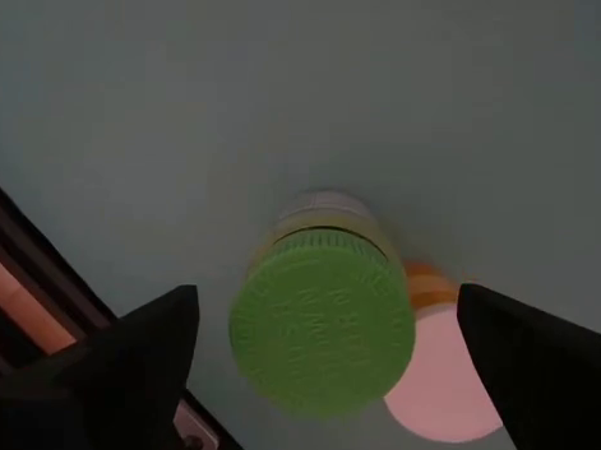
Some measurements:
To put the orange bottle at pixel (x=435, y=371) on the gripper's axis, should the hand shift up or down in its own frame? Down
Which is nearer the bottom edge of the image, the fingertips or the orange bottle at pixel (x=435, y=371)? The orange bottle at pixel (x=435, y=371)
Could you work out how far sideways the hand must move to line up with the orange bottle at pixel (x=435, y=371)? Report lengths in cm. Right 4 centimetres
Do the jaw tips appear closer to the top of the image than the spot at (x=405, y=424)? Yes
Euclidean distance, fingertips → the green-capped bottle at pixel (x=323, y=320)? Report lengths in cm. 1 centimetre
